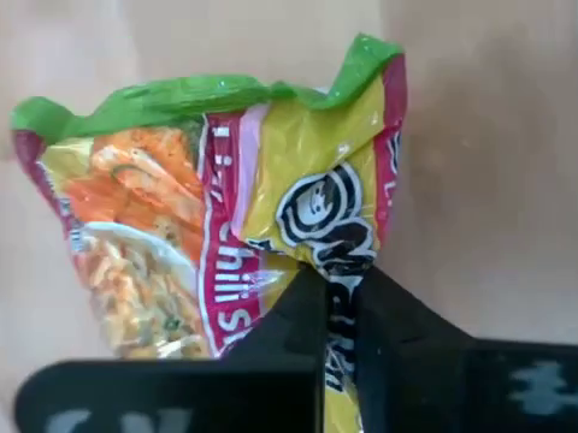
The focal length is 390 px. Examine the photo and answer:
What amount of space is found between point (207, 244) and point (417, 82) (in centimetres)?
7.5

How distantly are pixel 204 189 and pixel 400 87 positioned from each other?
54 mm

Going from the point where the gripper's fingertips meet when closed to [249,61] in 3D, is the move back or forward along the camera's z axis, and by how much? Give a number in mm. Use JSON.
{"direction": "forward", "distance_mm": 23}

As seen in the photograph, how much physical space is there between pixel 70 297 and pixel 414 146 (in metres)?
0.17

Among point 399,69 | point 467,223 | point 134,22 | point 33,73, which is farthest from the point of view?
point 33,73

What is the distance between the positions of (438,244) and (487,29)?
6.1 centimetres

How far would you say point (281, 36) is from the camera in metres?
0.13

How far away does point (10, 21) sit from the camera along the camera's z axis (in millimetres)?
169

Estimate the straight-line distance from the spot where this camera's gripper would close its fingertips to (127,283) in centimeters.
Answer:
5.8

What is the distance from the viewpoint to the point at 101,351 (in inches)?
7.32

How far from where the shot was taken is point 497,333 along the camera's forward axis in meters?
0.12

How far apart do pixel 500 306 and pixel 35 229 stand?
0.651ft

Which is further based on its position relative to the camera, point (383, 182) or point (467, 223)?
point (467, 223)

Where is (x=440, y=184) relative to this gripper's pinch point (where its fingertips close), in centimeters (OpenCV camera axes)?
(3.5, -2.8, 0.8)

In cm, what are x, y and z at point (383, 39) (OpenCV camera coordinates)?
(2.8, -5.2, 11.5)

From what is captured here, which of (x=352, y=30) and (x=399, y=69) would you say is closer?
(x=399, y=69)

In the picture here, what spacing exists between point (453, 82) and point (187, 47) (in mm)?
90

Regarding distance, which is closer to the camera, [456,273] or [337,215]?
[337,215]

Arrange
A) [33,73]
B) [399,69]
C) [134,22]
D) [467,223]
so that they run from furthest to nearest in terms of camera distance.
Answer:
[33,73], [134,22], [467,223], [399,69]

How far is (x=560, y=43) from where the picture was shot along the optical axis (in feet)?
0.33

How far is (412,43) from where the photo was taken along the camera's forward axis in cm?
11.3

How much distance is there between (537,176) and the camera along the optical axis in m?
0.11

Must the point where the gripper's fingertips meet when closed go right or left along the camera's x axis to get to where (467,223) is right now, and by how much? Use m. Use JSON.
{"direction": "right", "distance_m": 0.043}

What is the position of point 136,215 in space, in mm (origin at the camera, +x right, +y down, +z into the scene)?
(-43, 0, 110)

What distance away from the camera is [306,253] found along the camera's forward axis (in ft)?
0.31

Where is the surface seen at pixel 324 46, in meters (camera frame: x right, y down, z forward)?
(0.011, -0.053, 0.122)

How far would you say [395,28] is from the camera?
11.4 centimetres
